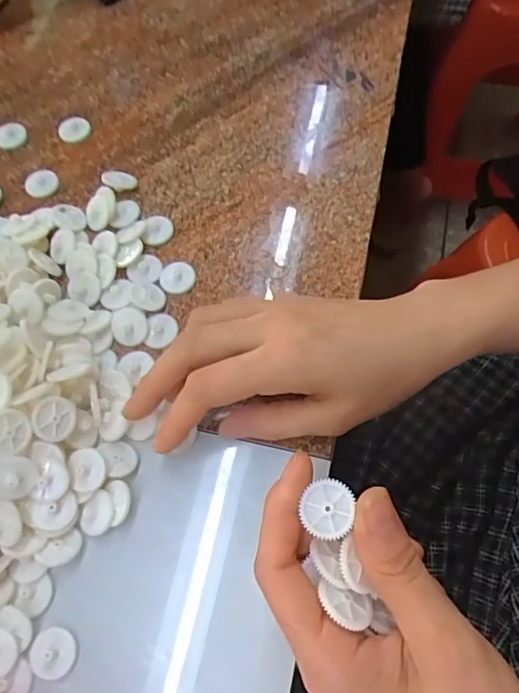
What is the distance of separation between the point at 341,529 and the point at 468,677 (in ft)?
0.20

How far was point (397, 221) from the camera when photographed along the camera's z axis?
1.15 meters

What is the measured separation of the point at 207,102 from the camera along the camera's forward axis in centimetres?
37.0

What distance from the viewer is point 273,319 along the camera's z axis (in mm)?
237

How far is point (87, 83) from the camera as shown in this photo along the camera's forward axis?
38.4 centimetres

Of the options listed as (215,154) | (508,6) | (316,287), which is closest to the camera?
(316,287)

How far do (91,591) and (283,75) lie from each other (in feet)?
1.20

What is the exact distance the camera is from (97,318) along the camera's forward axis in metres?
0.29

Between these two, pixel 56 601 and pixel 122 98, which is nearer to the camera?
pixel 56 601

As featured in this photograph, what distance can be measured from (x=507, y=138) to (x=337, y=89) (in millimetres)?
1287

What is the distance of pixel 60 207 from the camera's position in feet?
1.07

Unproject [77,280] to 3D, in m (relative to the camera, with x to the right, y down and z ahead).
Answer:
(-0.111, -0.040, 0.302)

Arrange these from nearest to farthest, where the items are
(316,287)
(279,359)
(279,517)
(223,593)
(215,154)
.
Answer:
(279,517) < (279,359) < (223,593) < (316,287) < (215,154)

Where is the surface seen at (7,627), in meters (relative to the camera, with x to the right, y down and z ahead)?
(-0.116, 0.129, 0.228)

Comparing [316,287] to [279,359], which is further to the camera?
[316,287]

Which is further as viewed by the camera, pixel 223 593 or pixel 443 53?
pixel 443 53

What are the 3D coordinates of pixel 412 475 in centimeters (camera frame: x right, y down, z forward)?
(10.8, 9.0, 34.7)

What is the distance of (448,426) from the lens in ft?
1.17

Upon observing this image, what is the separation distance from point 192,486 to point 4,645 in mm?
108

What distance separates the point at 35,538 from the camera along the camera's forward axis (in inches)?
9.55

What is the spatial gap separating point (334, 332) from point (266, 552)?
0.328 feet

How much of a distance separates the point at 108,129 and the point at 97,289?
138 millimetres

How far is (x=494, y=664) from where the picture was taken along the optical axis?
16.8cm
